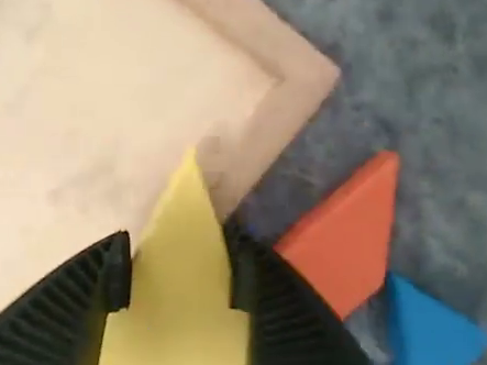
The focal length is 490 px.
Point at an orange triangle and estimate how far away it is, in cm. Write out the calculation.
Location: (343, 231)
Edge pixels: (328, 194), (387, 256)
Span in the image = sqrt((387 - 328)^2 + (256 - 194)^2) = 86 px
True span: about 2.2 cm
Distance from the camera = focal length * true span / span in the image = 490 * 2.2 / 86 = 12.5 cm
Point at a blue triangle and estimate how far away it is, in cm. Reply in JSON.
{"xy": [425, 338], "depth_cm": 13.4}
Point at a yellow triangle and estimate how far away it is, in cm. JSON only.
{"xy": [184, 338], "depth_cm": 12.6}
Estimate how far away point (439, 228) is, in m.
0.137
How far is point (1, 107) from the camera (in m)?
0.126
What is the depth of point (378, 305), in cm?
13.9
